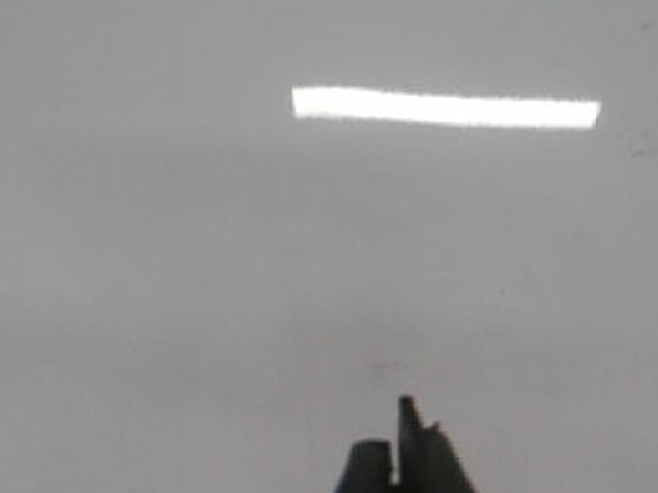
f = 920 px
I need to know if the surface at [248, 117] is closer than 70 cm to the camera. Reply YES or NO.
YES

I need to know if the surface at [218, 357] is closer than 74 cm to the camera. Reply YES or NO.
YES

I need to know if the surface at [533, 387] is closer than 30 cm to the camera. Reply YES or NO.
NO

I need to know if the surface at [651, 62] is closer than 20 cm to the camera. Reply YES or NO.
NO

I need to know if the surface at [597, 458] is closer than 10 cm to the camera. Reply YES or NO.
NO

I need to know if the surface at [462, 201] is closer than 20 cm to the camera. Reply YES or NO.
NO

